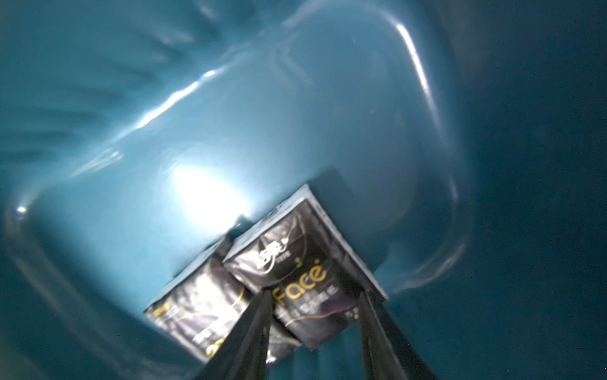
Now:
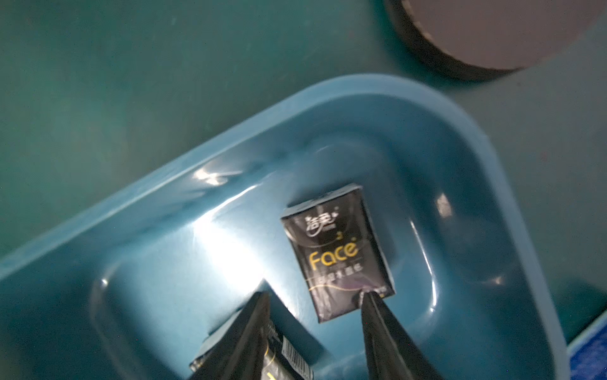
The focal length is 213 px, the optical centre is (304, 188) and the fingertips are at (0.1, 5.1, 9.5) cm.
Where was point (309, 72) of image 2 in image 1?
out of view
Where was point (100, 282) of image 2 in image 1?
[16, 213]
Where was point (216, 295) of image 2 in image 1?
[177, 232]
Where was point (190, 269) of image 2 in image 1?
[138, 200]
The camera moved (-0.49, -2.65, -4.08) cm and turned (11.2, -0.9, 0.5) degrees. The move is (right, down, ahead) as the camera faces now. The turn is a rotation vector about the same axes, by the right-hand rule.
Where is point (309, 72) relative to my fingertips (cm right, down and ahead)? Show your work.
Match in image 1: out of view, so can't triangulate
Estimated depth: about 13.7 cm
Right of the camera: about 0.3 cm
Down from the camera: about -6.9 cm
From the fingertips = (right, down, depth) - fingertips = (0.3, -6.9, 13.7) - (0.1, 5.1, 9.5) = (0.2, -12.0, 4.2) cm
Would the fingertips close on that exact spot? no
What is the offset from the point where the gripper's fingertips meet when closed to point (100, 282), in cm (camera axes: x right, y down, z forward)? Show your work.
Match in image 1: (16, 213)
Lens distortion: small
Corrected for the turn = (16, 213) rotated by (-11.2, 0.9, -0.5) degrees = (13, 258)
Disparity in x = 13 - 100 = -87 px
Pixels from centre = 13 - 304 = -291 px
Depth = (focal length * move right - pixels from centre * move ahead) / disparity = (213 * (-0.49) - (-291) * (-4.08)) / (-87) = (-104.37 - 1187.28) / (-87) = -1291.65 / (-87) = 14.8 cm
Right of the camera: about -14.2 cm
Down from the camera: about 6.2 cm
From the fingertips = (right, down, depth) - fingertips = (-14.2, 6.2, 14.8) - (0.1, 5.1, 9.5) = (-14.3, 1.1, 5.3) cm
Would the fingertips close on that exact spot? no
